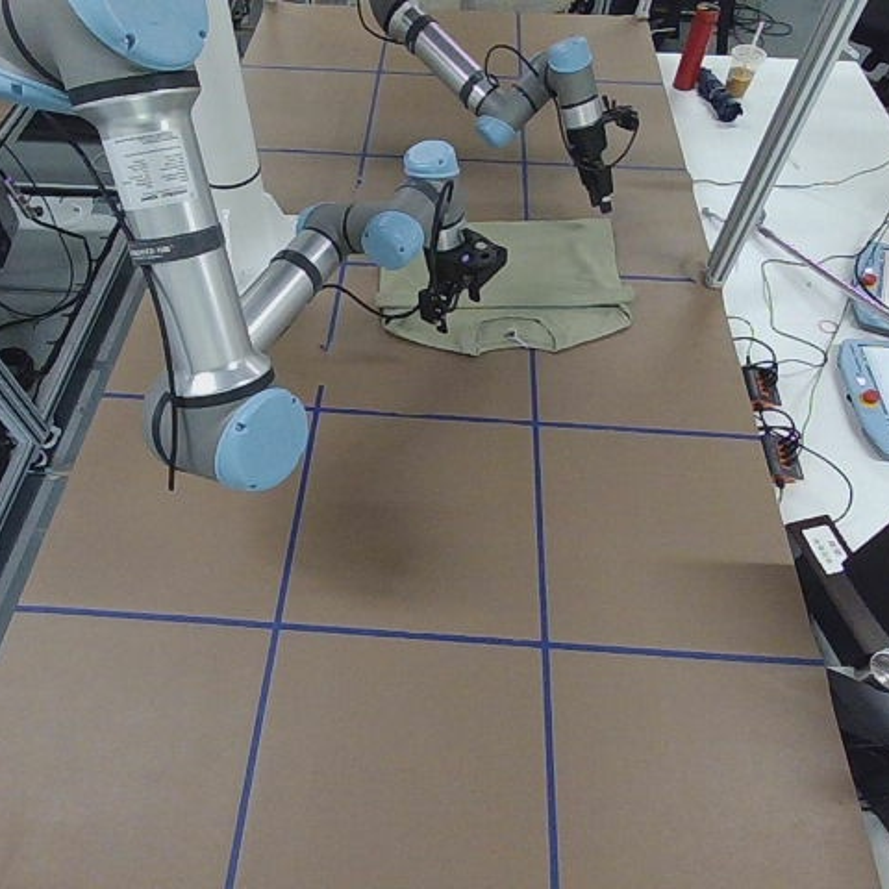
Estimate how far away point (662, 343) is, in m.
1.347
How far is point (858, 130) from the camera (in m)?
1.973
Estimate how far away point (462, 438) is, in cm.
121.3
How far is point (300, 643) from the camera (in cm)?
100.4
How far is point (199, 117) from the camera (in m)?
1.160
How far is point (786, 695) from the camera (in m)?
0.962
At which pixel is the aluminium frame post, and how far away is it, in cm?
(832, 28), 101.6 cm
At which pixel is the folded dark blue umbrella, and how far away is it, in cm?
(710, 87), 202.5 cm
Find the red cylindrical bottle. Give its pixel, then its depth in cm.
(701, 32), 195.2 cm
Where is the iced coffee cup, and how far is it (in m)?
(745, 62), 2.019 m
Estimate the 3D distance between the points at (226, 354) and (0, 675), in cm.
64.0
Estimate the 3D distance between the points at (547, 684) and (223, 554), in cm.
53.0
